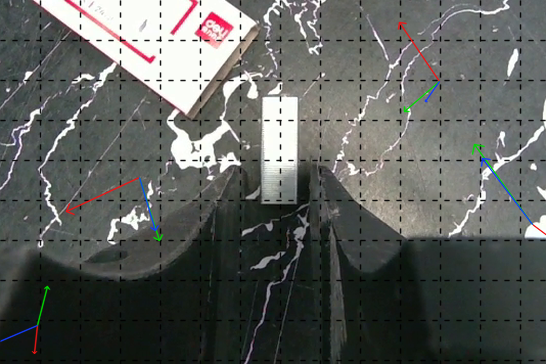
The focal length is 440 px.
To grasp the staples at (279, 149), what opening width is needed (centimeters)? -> Maybe 1.3 centimetres.
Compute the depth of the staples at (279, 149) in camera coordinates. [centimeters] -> 15.2 centimetres or so.
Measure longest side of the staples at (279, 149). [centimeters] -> Roughly 3.7 centimetres.
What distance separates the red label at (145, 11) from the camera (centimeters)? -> I'd say 14.9 centimetres.
